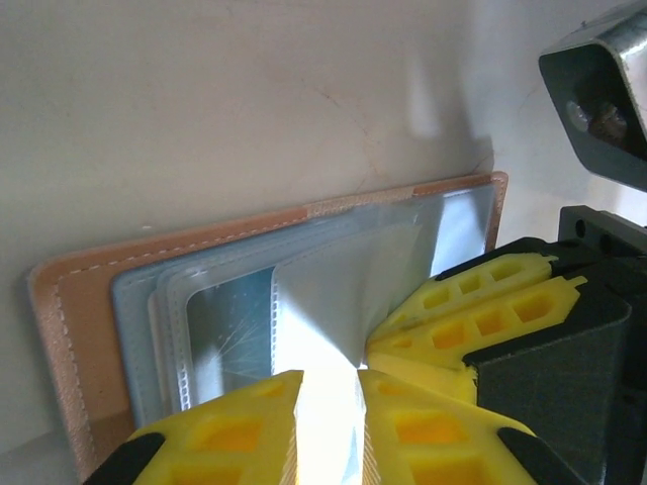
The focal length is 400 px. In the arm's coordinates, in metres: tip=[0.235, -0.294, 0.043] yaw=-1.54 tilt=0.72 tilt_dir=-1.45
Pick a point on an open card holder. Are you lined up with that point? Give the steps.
Open card holder: pixel (61, 333)
Going straight down, the gripper lands at: (282, 350)
Error right in the image ~ -0.046 m
Error up in the image ~ 0.022 m
Image right, in the arm's axes = (cos(yaw), sin(yaw)) = (cos(-1.54), sin(-1.54)) = (0.031, -1.000)
Image up, in the arm's axes = (-sin(yaw), cos(yaw)) = (1.000, 0.031)
Move = error right * image right + error up * image up = -0.046 * (0.031, -1.000) + 0.022 * (1.000, 0.031) = (0.021, 0.047) m
Target = tip + move = (0.235, -0.294) + (0.021, 0.047) = (0.256, -0.247) m
Distance to move = sqrt(0.021**2 + 0.047**2) = 0.051 m
Lined up (within 0.02 m)? 0.051 >= 0.02, so no
